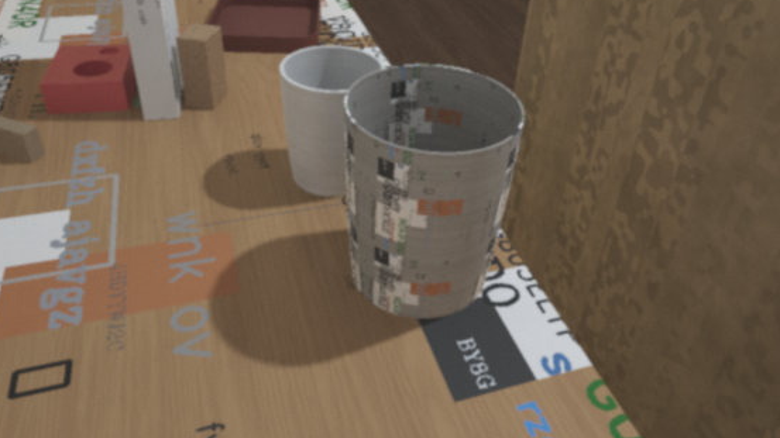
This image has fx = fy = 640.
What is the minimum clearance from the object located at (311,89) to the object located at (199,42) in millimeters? 90
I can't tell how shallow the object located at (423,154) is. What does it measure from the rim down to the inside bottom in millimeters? 102
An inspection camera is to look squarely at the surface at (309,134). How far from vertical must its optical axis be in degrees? 87
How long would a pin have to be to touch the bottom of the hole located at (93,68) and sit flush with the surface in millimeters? 12
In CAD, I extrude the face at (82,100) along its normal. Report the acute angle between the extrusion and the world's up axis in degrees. 90
